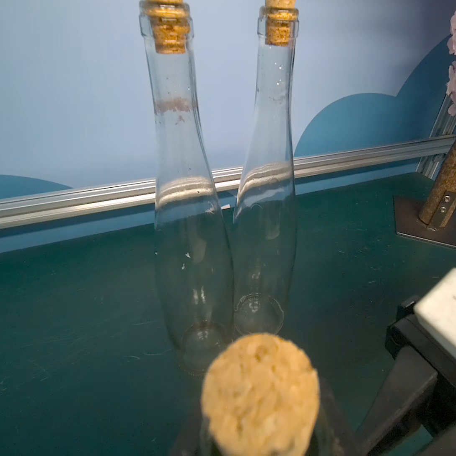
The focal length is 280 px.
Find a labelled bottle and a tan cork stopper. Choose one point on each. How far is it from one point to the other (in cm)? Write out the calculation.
Labelled bottle: pixel (193, 254), depth ≈ 21.9 cm
Tan cork stopper: pixel (260, 394), depth ≈ 7.1 cm
Gap in the image plane ≈ 5.6 cm
Depth gap = 21.9 - 7.1 = 14.8 cm
Total distance = sqrt(gap in the image plane^2 + depth gap^2) = sqrt(5.6^2 + 14.8^2) = 15.8 cm
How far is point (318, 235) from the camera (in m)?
0.526
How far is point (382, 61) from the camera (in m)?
0.564
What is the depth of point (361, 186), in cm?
67.1
